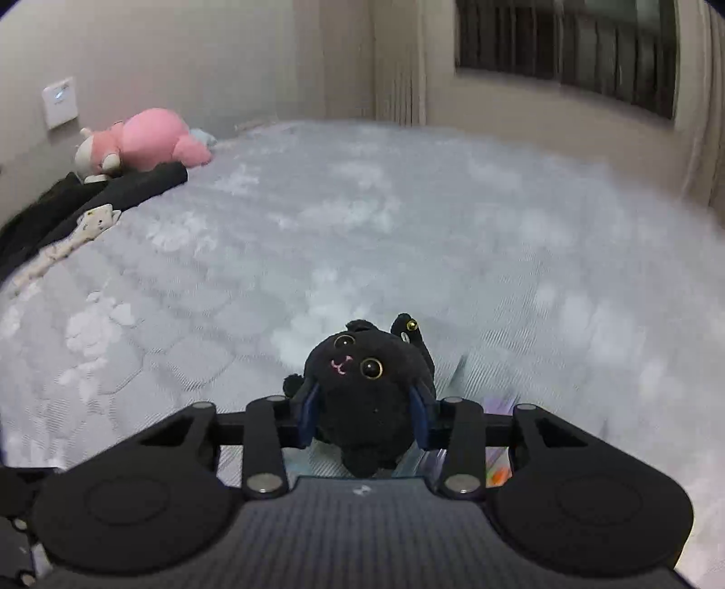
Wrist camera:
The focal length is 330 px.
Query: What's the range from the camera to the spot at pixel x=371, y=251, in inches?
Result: 16.8 inches
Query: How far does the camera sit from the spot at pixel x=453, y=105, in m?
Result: 1.726 metres
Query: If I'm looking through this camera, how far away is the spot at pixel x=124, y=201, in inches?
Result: 24.5 inches
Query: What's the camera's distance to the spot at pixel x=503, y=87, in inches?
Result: 59.6 inches
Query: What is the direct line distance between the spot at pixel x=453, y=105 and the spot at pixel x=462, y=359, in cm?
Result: 196.9 centimetres
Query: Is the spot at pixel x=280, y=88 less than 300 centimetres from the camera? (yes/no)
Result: yes
